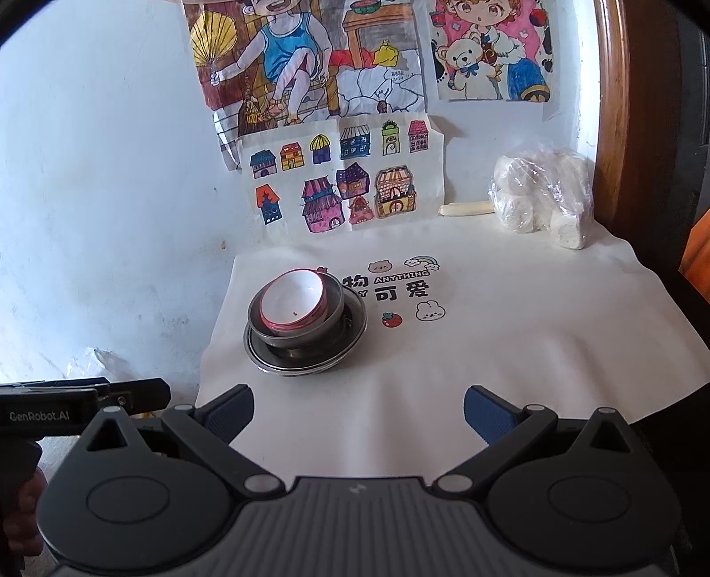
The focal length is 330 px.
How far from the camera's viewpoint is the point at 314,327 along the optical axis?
14.82 inches

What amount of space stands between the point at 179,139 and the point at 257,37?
0.232m

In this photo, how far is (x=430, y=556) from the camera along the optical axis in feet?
0.125

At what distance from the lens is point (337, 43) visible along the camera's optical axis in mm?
411

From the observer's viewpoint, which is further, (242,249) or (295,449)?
(242,249)

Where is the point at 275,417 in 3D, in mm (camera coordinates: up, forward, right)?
(-125, 356, -97)

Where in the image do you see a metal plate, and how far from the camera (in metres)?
(349, 337), 0.396 metres

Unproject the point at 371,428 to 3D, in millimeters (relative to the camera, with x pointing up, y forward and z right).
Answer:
(-126, 330, 13)

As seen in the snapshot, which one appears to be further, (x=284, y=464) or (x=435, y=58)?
(x=435, y=58)

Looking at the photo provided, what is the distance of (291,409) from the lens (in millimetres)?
362

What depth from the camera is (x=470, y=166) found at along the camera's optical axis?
1.913ft

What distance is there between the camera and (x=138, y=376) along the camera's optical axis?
86.4cm

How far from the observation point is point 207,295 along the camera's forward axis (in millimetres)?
709

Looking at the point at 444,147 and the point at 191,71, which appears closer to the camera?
the point at 191,71

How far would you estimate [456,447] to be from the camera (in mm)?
297

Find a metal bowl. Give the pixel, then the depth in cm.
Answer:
[296,331], 37.7 cm

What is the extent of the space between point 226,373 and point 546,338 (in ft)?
1.398

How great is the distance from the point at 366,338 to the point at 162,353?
0.693 metres

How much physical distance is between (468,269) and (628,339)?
0.277 metres

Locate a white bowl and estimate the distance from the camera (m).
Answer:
[290,302], 0.405 m
